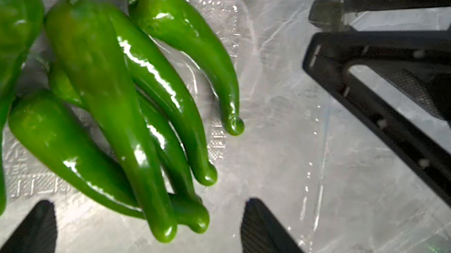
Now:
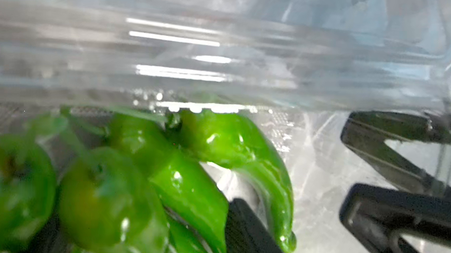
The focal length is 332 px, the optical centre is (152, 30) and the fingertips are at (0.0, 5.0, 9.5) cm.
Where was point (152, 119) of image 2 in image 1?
out of view
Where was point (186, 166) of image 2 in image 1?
[140, 38]
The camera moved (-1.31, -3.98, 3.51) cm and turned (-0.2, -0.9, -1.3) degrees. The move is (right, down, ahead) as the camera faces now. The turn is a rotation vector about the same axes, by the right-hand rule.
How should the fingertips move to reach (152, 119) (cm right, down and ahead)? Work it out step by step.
Same point in image 1: out of view, so can't triangulate
Estimated depth ≈ 12.5 cm
Right of the camera ≈ 0.0 cm
Down from the camera ≈ 3.1 cm
Offset = (right, down, depth) - fingertips = (0.0, 3.1, 12.5) - (0.0, 5.0, 9.5) = (0.0, -1.9, 3.0) cm
Is that point where the fingertips would close? no
